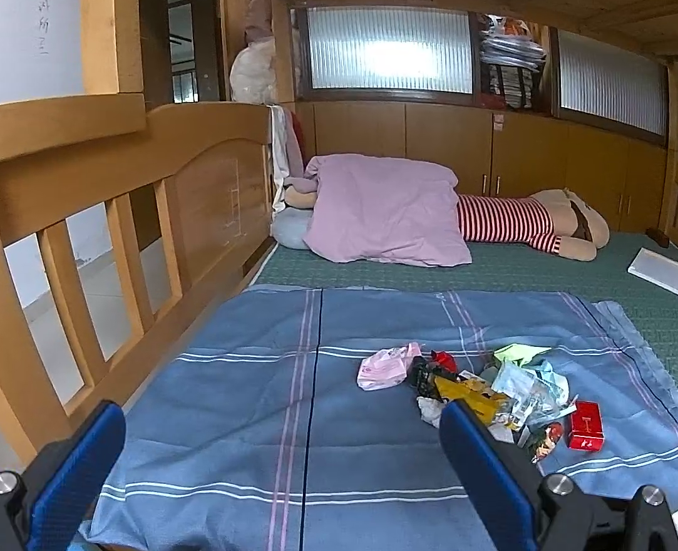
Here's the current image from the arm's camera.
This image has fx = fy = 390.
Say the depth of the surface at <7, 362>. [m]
0.261

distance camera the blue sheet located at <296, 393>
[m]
0.592

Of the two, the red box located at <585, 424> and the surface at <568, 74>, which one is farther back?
surface at <568, 74>

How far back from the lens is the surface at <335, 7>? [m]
1.383

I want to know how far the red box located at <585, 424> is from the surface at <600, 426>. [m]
0.027

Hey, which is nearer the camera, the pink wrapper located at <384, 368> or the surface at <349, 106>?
pink wrapper located at <384, 368>

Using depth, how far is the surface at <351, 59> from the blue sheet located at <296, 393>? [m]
1.442

